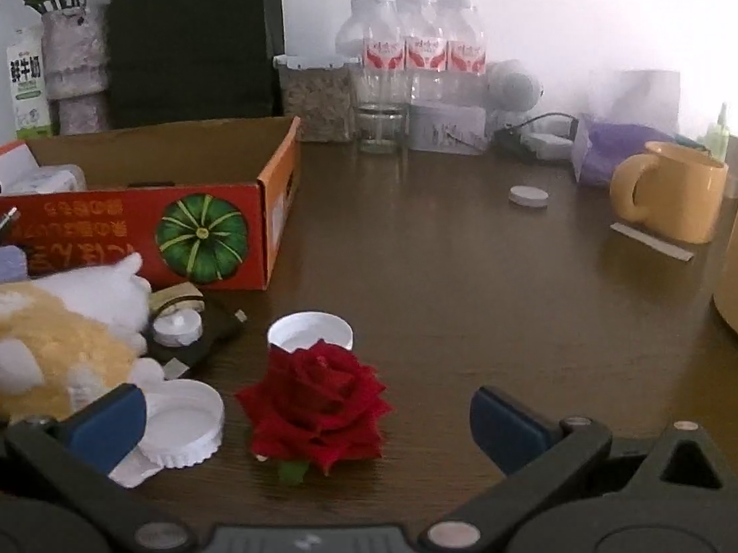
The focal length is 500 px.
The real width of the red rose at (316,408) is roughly two inches.
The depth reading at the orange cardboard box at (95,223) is twelve inches.
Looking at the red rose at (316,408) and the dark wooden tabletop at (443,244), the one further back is the dark wooden tabletop.
